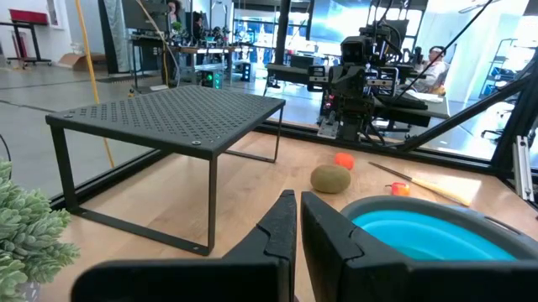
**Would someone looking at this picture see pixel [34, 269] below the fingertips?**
yes

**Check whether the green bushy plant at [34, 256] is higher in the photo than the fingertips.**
no

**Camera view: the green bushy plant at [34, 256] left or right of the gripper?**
left

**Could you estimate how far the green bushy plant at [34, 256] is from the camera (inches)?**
7.5 inches

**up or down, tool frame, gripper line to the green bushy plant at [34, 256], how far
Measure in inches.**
down by 3.1 inches

